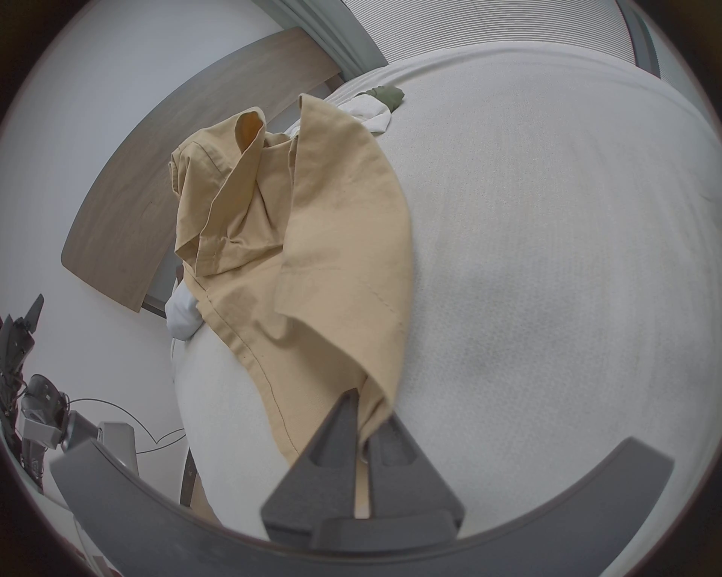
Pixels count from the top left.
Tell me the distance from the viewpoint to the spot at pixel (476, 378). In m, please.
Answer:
0.069 m
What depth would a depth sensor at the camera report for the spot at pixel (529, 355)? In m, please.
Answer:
0.060 m
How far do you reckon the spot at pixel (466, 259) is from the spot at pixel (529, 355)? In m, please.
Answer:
0.053 m
